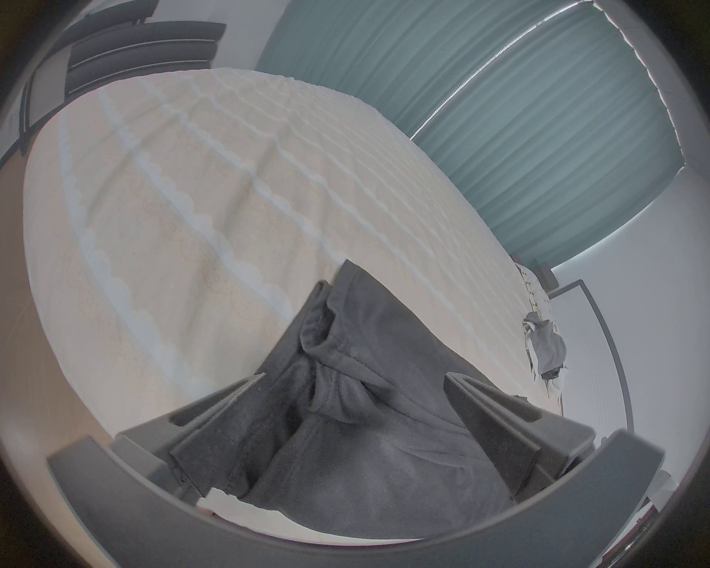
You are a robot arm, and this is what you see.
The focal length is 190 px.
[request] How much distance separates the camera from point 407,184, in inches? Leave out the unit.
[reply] 16.4
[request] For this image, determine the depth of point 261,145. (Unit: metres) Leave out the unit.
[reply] 0.193
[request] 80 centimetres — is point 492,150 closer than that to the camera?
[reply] no
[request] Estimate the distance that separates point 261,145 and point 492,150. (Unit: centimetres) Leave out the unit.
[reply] 159.9
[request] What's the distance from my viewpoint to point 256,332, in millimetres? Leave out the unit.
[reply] 115
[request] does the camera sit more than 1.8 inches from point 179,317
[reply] yes
